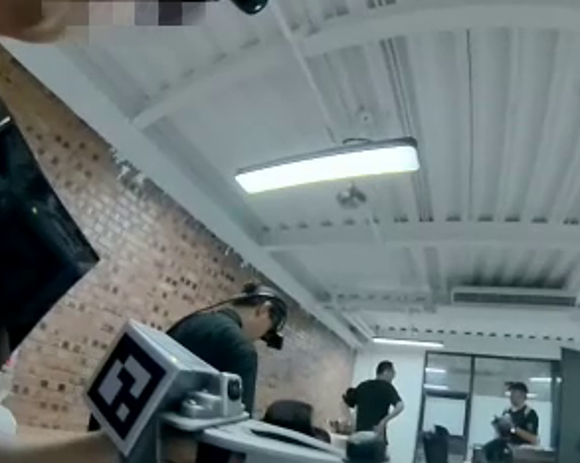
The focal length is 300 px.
The spot at pixel (351, 374) and the spot at pixel (377, 86) differ in depth, and the closer of them is the spot at pixel (377, 86).
Of the spot at pixel (335, 66) and the spot at pixel (373, 311), nearest the camera position is the spot at pixel (335, 66).
The distance of the spot at pixel (377, 86) from the spot at pixel (200, 163) is about 156 cm.
From the look of it, the spot at pixel (505, 254) is 253 cm from the camera.
Along the camera's viewing axis, the spot at pixel (460, 230) is 234 cm out.
Going straight from the spot at pixel (505, 254) to the spot at pixel (351, 374) covers 370 cm.
Measured from the camera, the spot at pixel (200, 163) is 267 cm away.
